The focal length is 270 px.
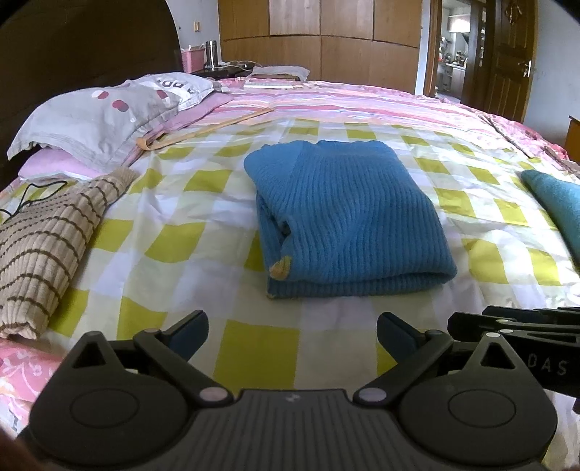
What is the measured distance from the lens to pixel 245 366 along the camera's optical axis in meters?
0.173

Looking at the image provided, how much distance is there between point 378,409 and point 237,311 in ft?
0.544

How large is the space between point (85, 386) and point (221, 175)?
33.4 cm

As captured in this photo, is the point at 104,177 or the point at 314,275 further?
the point at 104,177

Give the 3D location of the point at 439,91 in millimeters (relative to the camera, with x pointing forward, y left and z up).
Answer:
(3804, -2721, 2957)

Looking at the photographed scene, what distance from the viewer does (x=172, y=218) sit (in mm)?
295

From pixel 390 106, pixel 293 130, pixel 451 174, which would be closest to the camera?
pixel 451 174

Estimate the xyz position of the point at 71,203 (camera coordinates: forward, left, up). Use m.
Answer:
(0.239, 0.262, 0.058)

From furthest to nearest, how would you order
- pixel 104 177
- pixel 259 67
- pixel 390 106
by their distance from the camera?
pixel 259 67 > pixel 390 106 > pixel 104 177

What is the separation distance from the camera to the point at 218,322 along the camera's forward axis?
0.649 ft

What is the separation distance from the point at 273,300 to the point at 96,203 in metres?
0.268

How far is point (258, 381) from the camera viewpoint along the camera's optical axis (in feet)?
0.543

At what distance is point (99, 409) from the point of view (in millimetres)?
44

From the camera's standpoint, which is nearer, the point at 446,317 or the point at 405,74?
the point at 446,317

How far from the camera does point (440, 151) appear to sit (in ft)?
1.450

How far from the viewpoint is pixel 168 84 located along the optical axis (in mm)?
628

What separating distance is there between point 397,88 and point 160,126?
6.970 ft

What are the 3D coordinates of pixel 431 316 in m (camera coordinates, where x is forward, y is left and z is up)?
(0.199, -0.115, -0.054)

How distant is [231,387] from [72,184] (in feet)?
1.535

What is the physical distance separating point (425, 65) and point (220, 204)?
2.595 meters

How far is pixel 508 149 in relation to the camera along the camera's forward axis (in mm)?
537

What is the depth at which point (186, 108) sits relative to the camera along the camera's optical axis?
636 mm

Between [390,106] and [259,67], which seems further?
[259,67]
